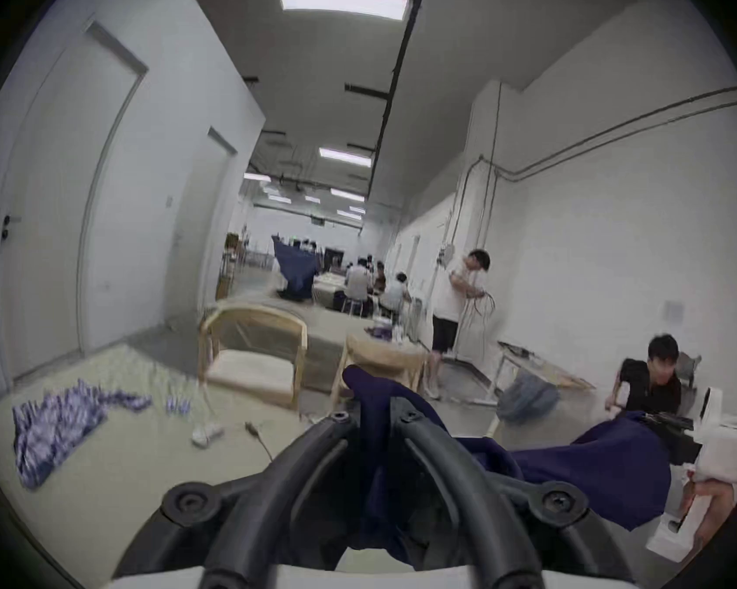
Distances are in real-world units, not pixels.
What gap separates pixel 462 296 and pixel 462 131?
4768mm

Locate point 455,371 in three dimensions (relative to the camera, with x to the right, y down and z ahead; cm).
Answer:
(129.4, 114.6, 345.8)

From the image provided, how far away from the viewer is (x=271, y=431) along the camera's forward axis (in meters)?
0.779

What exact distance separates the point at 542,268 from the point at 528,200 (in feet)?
3.780

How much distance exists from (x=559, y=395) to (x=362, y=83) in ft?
20.431

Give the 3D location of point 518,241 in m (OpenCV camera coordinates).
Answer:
(2.138, -0.768, 3.077)

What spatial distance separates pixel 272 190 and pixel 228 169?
457.1 centimetres

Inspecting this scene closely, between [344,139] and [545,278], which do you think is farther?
[344,139]

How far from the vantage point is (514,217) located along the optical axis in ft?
10.626

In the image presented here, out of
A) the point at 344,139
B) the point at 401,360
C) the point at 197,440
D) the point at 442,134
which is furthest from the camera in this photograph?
the point at 344,139

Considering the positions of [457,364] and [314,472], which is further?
[457,364]

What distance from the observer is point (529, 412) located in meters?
0.763

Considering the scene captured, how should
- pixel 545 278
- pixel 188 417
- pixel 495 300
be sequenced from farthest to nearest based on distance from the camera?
pixel 495 300
pixel 545 278
pixel 188 417

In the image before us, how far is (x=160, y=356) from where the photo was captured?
161.9 cm

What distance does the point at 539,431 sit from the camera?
0.713 m

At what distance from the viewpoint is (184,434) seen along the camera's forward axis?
0.581 meters

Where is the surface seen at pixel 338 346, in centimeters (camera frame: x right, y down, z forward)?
(-23.9, 40.9, 191.2)

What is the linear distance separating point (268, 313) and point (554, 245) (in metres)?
3.001

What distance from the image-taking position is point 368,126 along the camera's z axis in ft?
19.082

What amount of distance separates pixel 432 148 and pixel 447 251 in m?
3.867

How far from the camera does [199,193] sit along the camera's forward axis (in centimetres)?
239.1

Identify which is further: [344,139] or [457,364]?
[344,139]

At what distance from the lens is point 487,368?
3192mm
